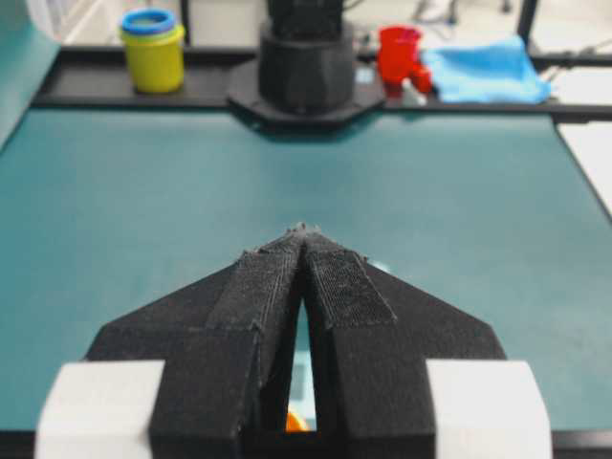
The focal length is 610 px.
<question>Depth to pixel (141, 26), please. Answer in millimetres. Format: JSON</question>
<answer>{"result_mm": 914}</answer>
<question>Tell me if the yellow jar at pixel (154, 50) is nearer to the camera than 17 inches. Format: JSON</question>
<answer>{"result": false}</answer>
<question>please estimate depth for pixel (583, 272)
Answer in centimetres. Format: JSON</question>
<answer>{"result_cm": 56.7}</answer>
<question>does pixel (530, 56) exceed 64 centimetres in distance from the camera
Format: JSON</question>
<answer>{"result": true}</answer>
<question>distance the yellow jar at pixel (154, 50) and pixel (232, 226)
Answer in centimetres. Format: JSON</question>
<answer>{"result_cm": 42.2}</answer>
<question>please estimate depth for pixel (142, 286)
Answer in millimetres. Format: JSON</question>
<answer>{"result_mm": 540}</answer>
